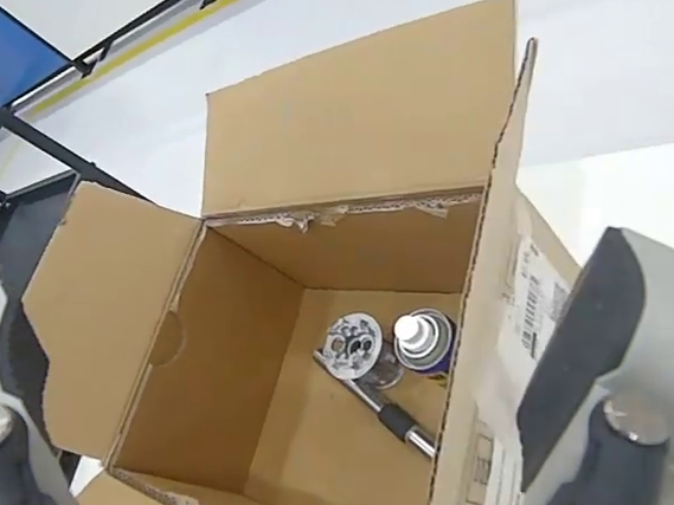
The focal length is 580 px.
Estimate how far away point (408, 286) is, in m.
0.521
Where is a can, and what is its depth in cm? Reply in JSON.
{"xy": [423, 336], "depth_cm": 38.2}
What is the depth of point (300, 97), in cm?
45.9
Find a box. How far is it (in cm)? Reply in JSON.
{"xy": [360, 170], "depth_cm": 40.8}
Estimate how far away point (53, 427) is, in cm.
45.5
